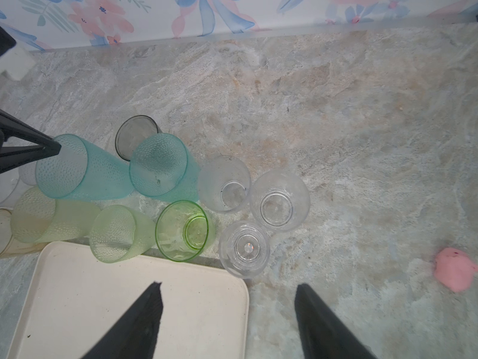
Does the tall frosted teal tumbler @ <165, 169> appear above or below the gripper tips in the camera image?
above

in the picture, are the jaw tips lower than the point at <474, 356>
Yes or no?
no

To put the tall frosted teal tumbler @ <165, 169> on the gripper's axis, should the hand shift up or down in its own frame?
down

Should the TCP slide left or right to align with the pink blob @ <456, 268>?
right

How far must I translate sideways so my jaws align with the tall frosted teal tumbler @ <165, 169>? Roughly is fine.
left: 8 cm

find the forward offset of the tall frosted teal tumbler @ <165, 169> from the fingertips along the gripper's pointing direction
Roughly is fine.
about 18 cm

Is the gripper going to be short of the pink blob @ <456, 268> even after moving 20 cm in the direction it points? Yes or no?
no

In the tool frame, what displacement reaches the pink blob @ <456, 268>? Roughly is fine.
right: 28 cm, down: 11 cm, forward: 11 cm

